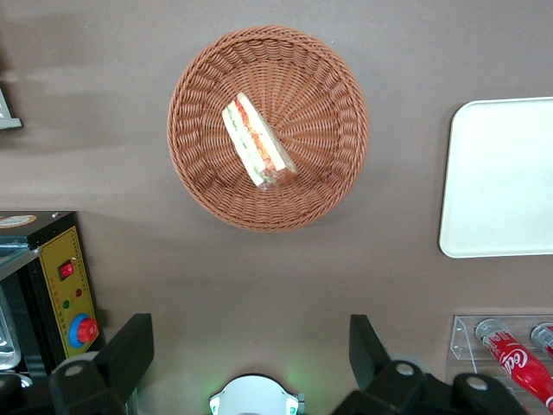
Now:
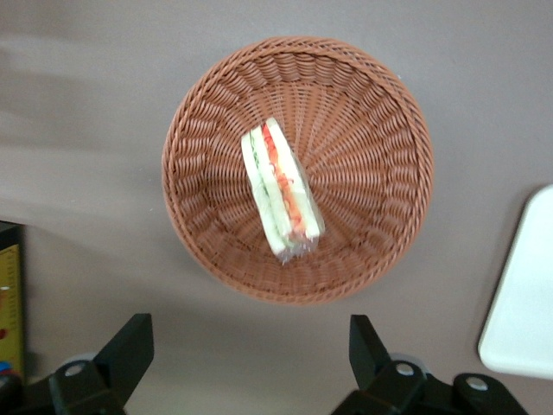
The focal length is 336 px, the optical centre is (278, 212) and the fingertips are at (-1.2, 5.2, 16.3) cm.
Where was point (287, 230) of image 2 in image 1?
[262, 168]
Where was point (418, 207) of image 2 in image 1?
[361, 138]
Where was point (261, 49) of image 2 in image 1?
[221, 43]
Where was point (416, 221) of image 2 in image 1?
[361, 149]
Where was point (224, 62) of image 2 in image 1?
[197, 58]
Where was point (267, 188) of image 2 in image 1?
[245, 143]
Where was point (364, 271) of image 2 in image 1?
[332, 194]
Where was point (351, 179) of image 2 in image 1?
[310, 127]
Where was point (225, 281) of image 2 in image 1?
[231, 221]
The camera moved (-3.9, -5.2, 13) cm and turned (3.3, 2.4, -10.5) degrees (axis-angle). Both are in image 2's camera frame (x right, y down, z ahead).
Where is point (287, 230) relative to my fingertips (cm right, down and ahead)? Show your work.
Same point in image 1: (262, 168)
Lens distortion: small
Corrected for the turn = (262, 168) rotated by (-3.3, -2.4, 10.5) degrees = (255, 184)
Shift in y = 184 - 230 = -46 px
Pixels from centre = 184 - 212 = -28 px
Depth = (focal length * move down - pixels from centre * move ahead) / shift = (336 * (-5.2) - (-28) * 13) / (-46) = (-1747.2 - (-364)) / (-46) = -1383.2 / (-46) = 30.1 cm
Right of the camera = (x - centre x) * depth / focal length = (287 - 278) * 30.1 / 336 = 0.8 cm
Down from the camera = (y - centre y) * depth / focal length = (230 - 212) * 30.1 / 336 = 1.6 cm
Offset = (right, down, depth) - fingertips = (0.8, 1.6, 30.1) - (-1.2, 5.2, 16.3) = (2.0, -3.6, 13.8) cm
Between the fingers? no
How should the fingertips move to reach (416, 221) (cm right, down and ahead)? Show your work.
Same point in image 1: (361, 149)
Lens distortion: small
Corrected for the turn = (361, 149) rotated by (-3.3, -2.4, 10.5) degrees = (354, 184)
Shift in x = 354 - 416 = -62 px
Pixels from centre = 354 - 278 = 76 px
Depth = (focal length * move right - pixels from centre * move ahead) / shift = (336 * (-3.9) - 76 * 13) / (-62) = (-1310.4 - 988) / (-62) = -2298.4 / (-62) = 37.1 cm
Right of the camera = (x - centre x) * depth / focal length = (416 - 278) * 37.1 / 336 = 15.2 cm
Down from the camera = (y - centre y) * depth / focal length = (221 - 212) * 37.1 / 336 = 1.0 cm
Offset = (right, down, depth) - fingertips = (15.2, 1.0, 37.1) - (-1.2, 5.2, 16.3) = (16.4, -4.2, 20.8) cm
Between the fingers? no
